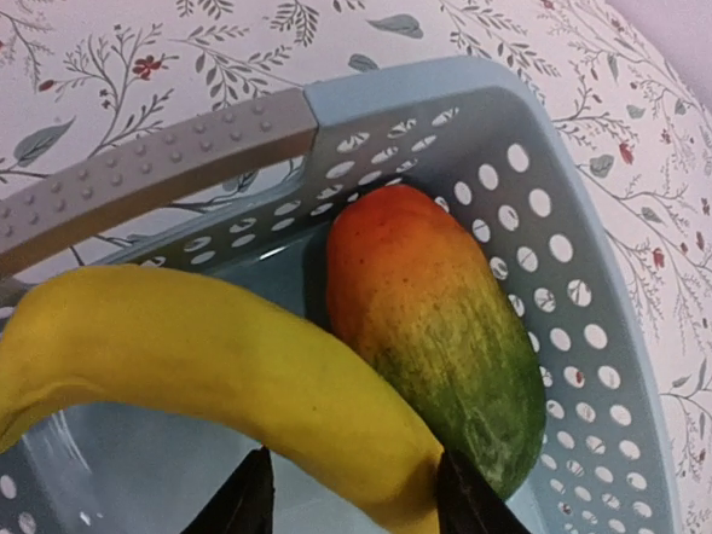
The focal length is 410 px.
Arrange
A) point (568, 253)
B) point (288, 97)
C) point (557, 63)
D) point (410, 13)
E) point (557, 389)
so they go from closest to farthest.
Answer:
point (288, 97) < point (568, 253) < point (557, 389) < point (410, 13) < point (557, 63)

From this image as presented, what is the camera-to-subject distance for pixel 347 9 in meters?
0.190

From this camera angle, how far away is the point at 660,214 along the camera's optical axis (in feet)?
0.764

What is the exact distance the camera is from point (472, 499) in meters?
0.070

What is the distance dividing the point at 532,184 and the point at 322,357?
3.04 inches

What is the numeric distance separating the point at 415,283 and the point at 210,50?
5.72 inches

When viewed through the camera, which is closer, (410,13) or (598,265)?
(598,265)

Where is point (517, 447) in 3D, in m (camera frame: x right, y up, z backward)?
(0.052, -0.059, -0.118)

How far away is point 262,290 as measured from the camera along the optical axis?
15.2 cm

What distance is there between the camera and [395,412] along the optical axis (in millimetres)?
93

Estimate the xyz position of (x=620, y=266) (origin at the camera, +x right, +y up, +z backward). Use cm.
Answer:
(15.7, 0.0, -21.1)

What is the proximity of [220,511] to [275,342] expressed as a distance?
0.121 feet

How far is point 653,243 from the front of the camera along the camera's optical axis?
8.86 inches

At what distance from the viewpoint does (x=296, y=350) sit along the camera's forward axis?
0.285 ft

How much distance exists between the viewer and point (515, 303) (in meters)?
0.135

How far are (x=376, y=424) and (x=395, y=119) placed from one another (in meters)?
0.071

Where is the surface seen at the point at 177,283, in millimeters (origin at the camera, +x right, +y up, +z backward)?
(-39, -4, -83)

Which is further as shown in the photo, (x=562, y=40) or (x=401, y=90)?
(x=562, y=40)

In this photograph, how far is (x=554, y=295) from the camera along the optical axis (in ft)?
0.395

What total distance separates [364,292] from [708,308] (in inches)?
11.73

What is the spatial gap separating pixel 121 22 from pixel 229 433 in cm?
19.6

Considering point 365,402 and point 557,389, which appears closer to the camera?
point 365,402

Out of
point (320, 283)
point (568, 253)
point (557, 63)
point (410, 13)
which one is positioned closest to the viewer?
point (568, 253)
